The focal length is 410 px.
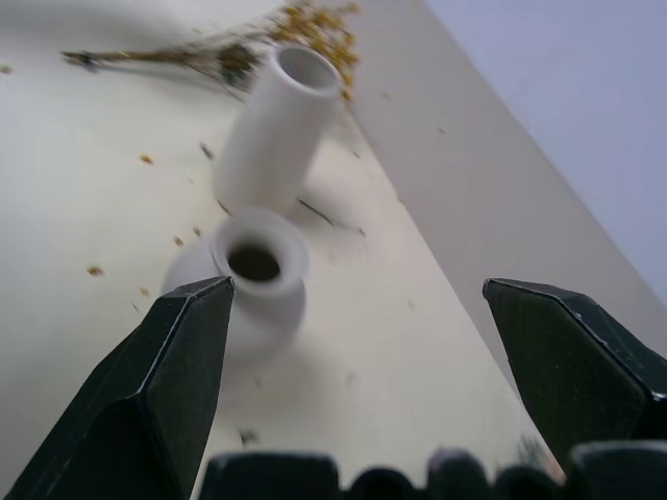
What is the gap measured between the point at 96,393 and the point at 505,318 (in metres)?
0.082

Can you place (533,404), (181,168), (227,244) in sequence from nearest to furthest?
(533,404) < (227,244) < (181,168)

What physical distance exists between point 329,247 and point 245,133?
0.146 metres

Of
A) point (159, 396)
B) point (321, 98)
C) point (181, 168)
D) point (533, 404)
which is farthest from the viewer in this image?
point (181, 168)

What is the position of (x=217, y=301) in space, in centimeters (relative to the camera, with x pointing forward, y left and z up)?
(9.2, 2.5, -1.2)

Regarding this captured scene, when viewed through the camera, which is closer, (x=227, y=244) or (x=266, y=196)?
(x=227, y=244)

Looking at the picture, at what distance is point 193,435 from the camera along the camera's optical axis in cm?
7.2

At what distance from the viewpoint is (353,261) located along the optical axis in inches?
16.43

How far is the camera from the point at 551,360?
7.6 centimetres

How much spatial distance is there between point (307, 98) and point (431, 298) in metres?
0.259

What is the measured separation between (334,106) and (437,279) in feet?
0.796

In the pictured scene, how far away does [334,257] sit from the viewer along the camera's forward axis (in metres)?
0.407

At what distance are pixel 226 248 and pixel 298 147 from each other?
0.466 feet

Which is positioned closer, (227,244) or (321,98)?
(227,244)

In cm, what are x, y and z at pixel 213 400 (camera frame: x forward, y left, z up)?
(8.5, 2.4, -3.1)

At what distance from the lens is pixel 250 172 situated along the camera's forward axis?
33.0 centimetres

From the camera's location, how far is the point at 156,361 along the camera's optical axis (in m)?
0.063

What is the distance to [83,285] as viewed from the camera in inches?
11.18

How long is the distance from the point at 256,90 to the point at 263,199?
90mm

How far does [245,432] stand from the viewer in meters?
0.283

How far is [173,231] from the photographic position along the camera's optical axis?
0.341 metres

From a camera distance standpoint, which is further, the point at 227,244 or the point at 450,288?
the point at 450,288

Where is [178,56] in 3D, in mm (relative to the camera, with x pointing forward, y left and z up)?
(450, 166, 212)
